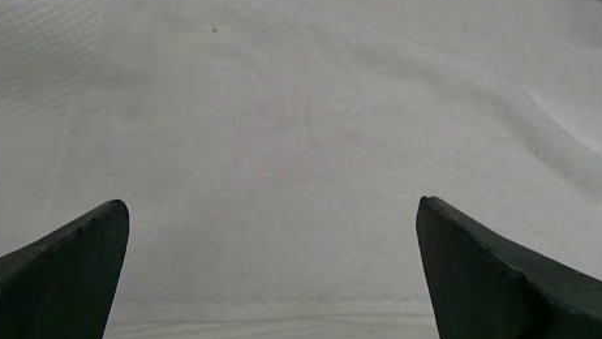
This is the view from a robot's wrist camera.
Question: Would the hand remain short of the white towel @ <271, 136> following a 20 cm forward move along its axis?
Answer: no

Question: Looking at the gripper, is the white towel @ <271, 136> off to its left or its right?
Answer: left

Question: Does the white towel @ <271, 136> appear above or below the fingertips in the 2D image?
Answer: above

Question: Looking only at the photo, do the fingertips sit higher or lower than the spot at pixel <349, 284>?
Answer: higher

